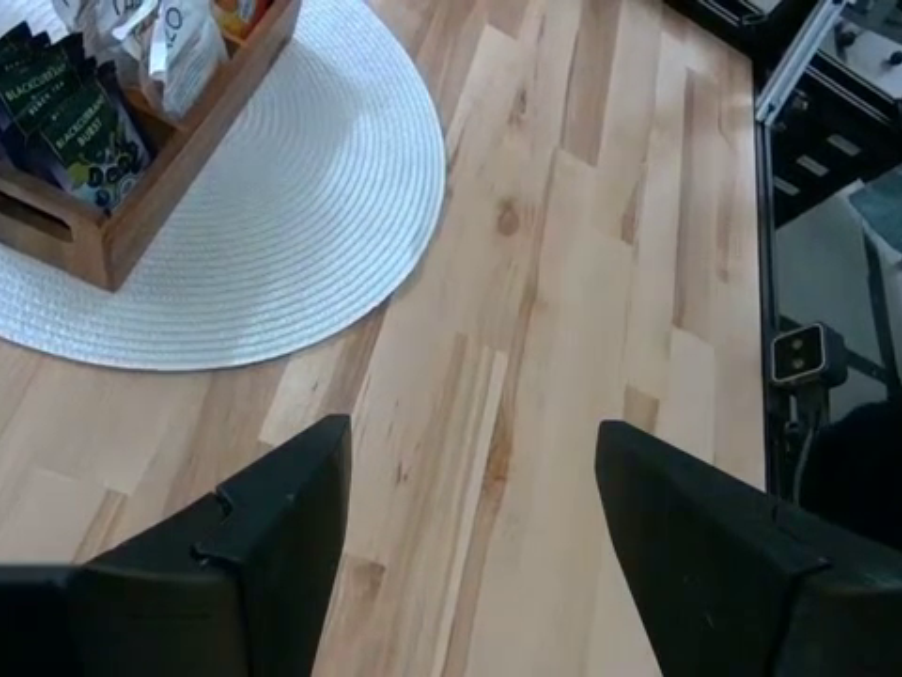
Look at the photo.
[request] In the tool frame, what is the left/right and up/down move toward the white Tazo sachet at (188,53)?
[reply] Left by 5.6 inches, up by 3.6 inches
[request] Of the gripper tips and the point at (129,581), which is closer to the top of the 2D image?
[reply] The gripper tips
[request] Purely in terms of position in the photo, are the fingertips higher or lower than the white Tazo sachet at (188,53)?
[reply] Lower
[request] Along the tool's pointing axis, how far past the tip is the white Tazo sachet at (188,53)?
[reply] Around 10.2 inches
